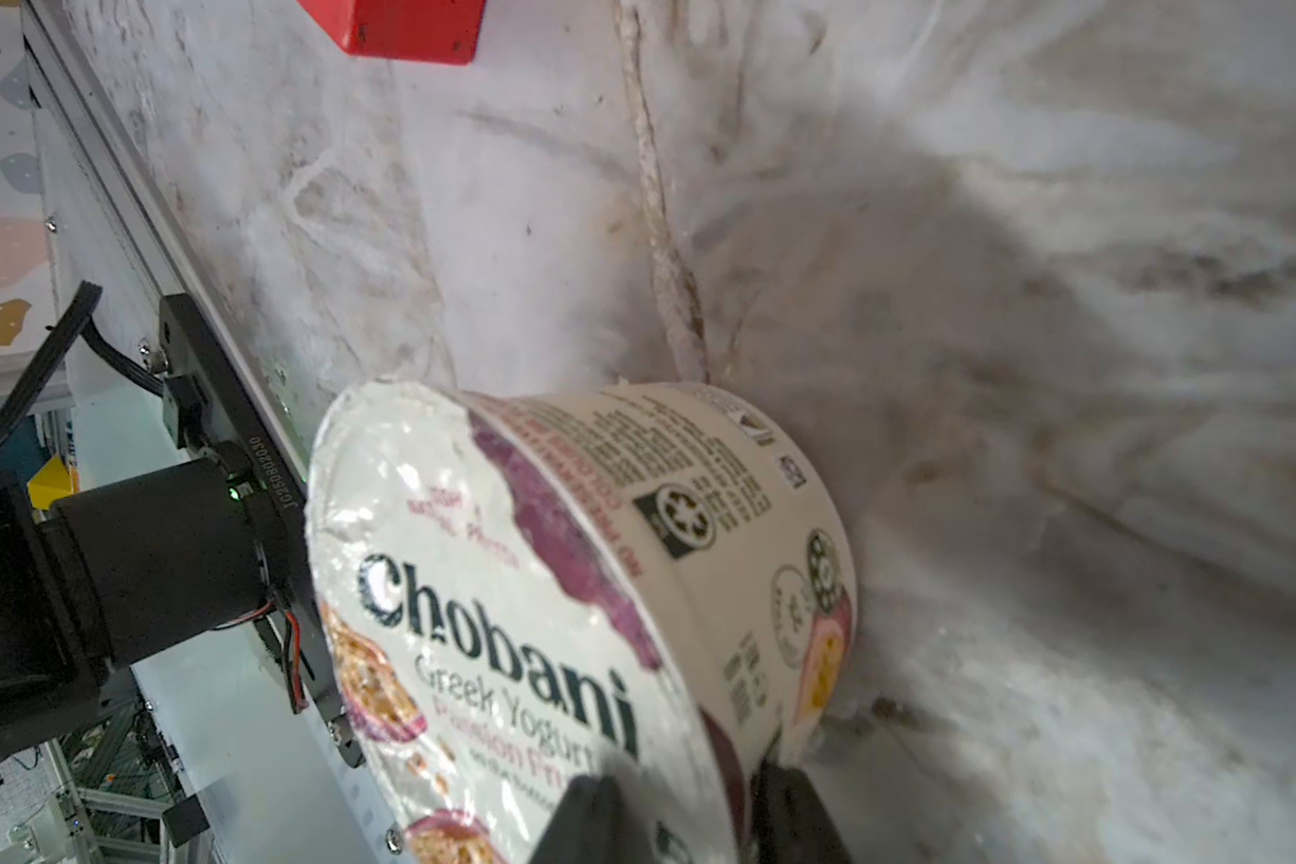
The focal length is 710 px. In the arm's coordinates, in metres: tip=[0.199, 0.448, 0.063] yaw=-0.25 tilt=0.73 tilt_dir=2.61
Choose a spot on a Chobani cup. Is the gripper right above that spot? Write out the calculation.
Chobani cup: at (583, 571)
Going straight down, the gripper lands at: (694, 810)
Gap right in the picture ≈ -0.005 m
Gap up in the picture ≈ 0.037 m
Picture right, in the arm's axes = (cos(yaw), sin(yaw)) = (cos(-0.25), sin(-0.25)) = (0.969, -0.247)
Picture up, in the arm's axes = (-sin(yaw), cos(yaw)) = (0.247, 0.969)
Move = gap right * picture right + gap up * picture up = -0.005 * (0.969, -0.247) + 0.037 * (0.247, 0.969) = (0.004, 0.037) m
Target = tip + move = (0.199, 0.448) + (0.004, 0.037) = (0.203, 0.485) m
Length of the move = sqrt(0.004^2 + 0.037^2) = 0.037 m
Lined up (within 0.02 m)? 0.037 >= 0.02, so no
